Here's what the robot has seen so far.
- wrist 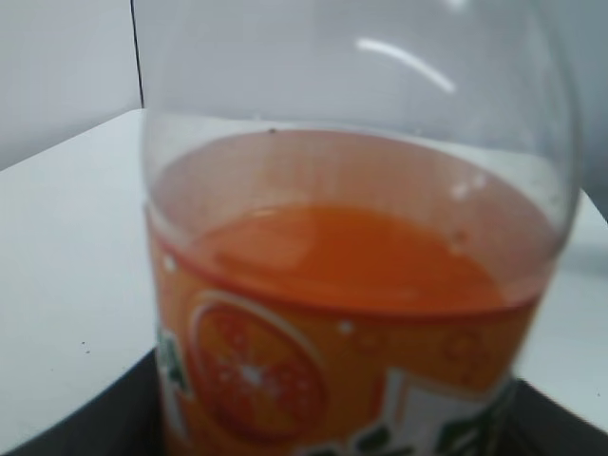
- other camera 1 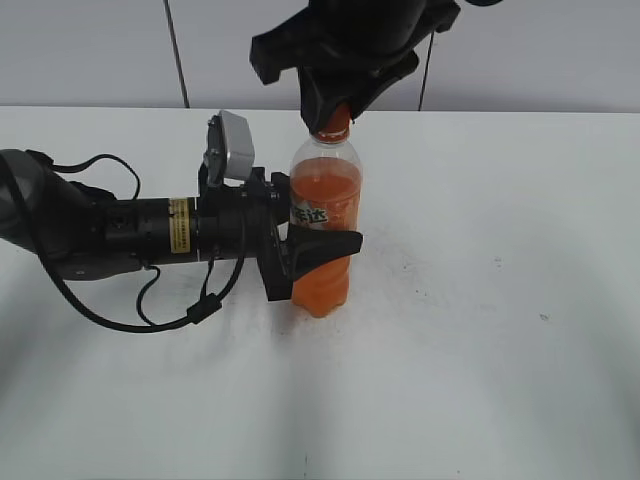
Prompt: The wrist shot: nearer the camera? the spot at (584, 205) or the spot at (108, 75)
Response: the spot at (584, 205)

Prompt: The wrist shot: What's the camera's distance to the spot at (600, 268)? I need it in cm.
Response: 34.4 cm

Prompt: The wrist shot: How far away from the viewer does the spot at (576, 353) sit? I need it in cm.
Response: 26.4 cm

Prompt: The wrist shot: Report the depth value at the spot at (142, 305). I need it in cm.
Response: 28.7 cm

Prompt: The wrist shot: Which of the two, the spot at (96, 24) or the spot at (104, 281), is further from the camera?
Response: the spot at (96, 24)

